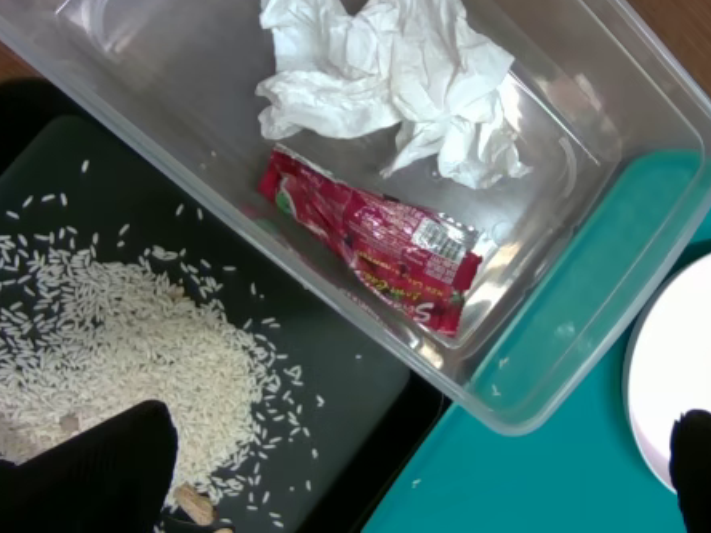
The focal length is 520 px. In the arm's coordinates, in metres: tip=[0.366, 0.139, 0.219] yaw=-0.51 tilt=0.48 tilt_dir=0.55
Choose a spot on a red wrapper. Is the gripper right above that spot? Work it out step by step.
Red wrapper: at (401, 245)
Spot straight below the gripper: (349, 312)
Offset right in the image ≈ 0.037 m
Offset up in the image ≈ 0.025 m
Image right, in the arm's axes = (cos(yaw), sin(yaw)) = (cos(-0.51), sin(-0.51)) = (0.873, -0.488)
Image up, in the arm's axes = (-sin(yaw), cos(yaw)) = (0.488, 0.873)
Move = offset right × image right + offset up × image up = 0.037 × (0.873, -0.488) + 0.025 × (0.488, 0.873) = (0.045, 0.004) m
Target = tip + move = (0.366, 0.139) + (0.045, 0.004) = (0.411, 0.143) m
Distance to move = √(0.045² + 0.004²) = 0.045 m
Lined up (within 0.02 m)? 0.045 ≥ 0.02, so no
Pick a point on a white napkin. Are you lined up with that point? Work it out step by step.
White napkin: at (389, 66)
Spot straight below the gripper: (349, 312)
Offset right in the image ≈ 0.023 m
Offset up in the image ≈ 0.117 m
Image right, in the arm's axes = (cos(yaw), sin(yaw)) = (cos(-0.51), sin(-0.51)) = (0.873, -0.488)
Image up, in the arm's axes = (-sin(yaw), cos(yaw)) = (0.488, 0.873)
Move = offset right × image right + offset up × image up = 0.023 × (0.873, -0.488) + 0.117 × (0.488, 0.873) = (0.077, 0.091) m
Target = tip + move = (0.366, 0.139) + (0.077, 0.091) = (0.443, 0.230) m
Distance to move = √(0.077² + 0.091²) = 0.119 m
Lined up (within 0.02 m)? 0.119 ≥ 0.02, so no
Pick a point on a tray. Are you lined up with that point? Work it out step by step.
Tray: at (561, 479)
Spot straight below the gripper: (349, 312)
Offset right in the image ≈ 0.154 m
Offset up in the image ≈ -0.136 m
Image right, in the arm's axes = (cos(yaw), sin(yaw)) = (cos(-0.51), sin(-0.51)) = (0.873, -0.488)
Image up, in the arm's axes = (-sin(yaw), cos(yaw)) = (0.488, 0.873)
Move = offset right × image right + offset up × image up = 0.154 × (0.873, -0.488) + (-0.136) × (0.488, 0.873) = (0.068, -0.194) m
Target = tip + move = (0.366, 0.139) + (0.068, -0.194) = (0.434, -0.055) m
Distance to move = √(0.068² + (-0.194)²) = 0.206 m
Lined up (within 0.02 m)? 0.206 ≥ 0.02, so no
